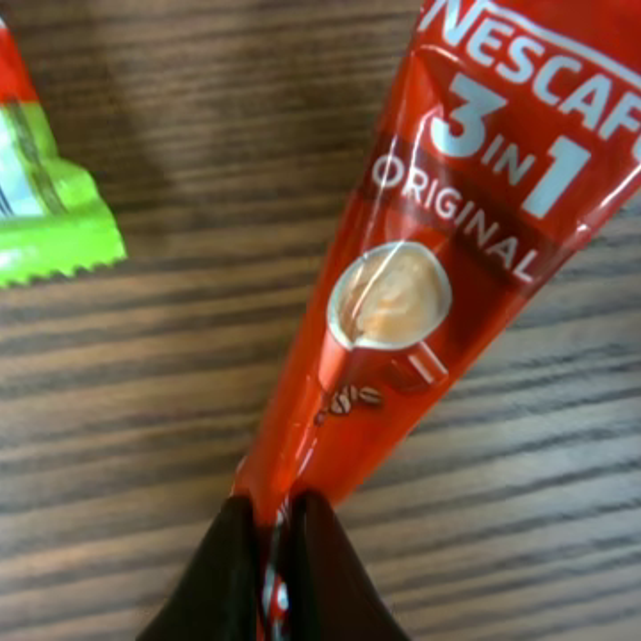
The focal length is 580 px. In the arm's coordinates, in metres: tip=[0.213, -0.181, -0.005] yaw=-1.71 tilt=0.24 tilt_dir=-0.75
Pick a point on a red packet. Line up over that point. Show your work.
Red packet: at (556, 91)
Going straight down, the gripper lands at: (274, 527)
Offset right in the picture ≈ 0.033 m
Offset up in the picture ≈ 0.066 m
Picture right, in the arm's axes = (cos(yaw), sin(yaw)) = (cos(-1.71), sin(-1.71)) = (-0.139, -0.990)
Picture up, in the arm's axes = (-sin(yaw), cos(yaw)) = (0.990, -0.139)
Move = offset right × picture right + offset up × picture up = 0.033 × (-0.139, -0.990) + 0.066 × (0.990, -0.139) = (0.061, -0.042) m
New position = tip + move = (0.213, -0.181) + (0.061, -0.042) = (0.274, -0.223) m
Length of the move = √(0.061² + (-0.042)²) = 0.074 m
Already lined up (within 0.02 m)? 0.074 ≥ 0.02, so no
